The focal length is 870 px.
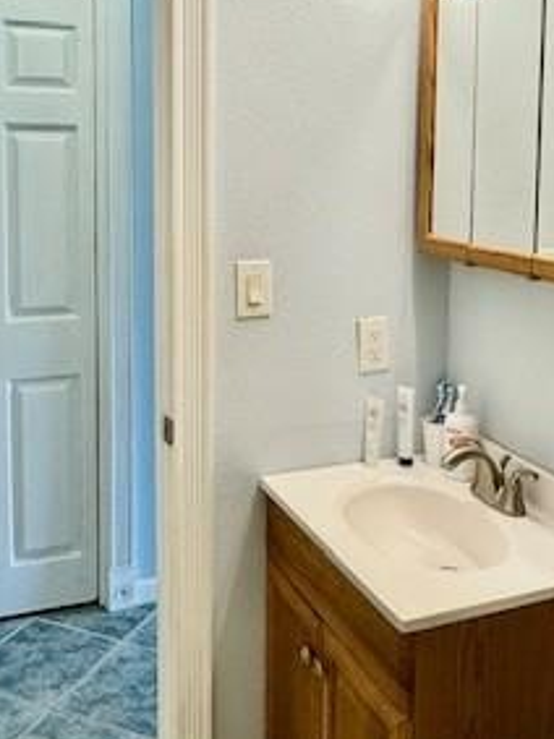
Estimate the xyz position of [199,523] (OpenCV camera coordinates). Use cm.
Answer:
(-16, 32, 198)

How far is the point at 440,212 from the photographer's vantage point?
191 cm

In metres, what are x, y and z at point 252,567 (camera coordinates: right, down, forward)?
(-0.05, 0.43, 2.06)

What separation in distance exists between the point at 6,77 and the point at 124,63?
0.36 meters

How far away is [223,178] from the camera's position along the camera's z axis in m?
1.82

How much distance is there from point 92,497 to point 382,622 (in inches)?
67.3

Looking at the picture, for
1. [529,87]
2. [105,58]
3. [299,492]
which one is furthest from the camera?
[105,58]

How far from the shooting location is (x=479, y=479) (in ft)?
6.18

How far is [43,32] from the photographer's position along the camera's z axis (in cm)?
261

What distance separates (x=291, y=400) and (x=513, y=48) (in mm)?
894

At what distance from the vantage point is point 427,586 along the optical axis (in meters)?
1.52

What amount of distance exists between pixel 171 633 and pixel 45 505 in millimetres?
1102

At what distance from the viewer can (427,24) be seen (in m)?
1.86

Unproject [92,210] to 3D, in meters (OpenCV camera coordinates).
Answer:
(-0.59, -0.52, 2.79)

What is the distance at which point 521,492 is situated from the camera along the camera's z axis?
1821mm

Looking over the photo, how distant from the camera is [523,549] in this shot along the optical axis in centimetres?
168

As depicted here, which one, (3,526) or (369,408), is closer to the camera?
(369,408)

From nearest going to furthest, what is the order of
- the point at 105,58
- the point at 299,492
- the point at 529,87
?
the point at 529,87 → the point at 299,492 → the point at 105,58

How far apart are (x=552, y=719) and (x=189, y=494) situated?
0.82m

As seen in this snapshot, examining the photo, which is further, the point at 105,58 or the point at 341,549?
the point at 105,58

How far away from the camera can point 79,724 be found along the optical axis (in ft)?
8.35

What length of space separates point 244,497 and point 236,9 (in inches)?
41.9

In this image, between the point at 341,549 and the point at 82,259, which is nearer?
the point at 341,549
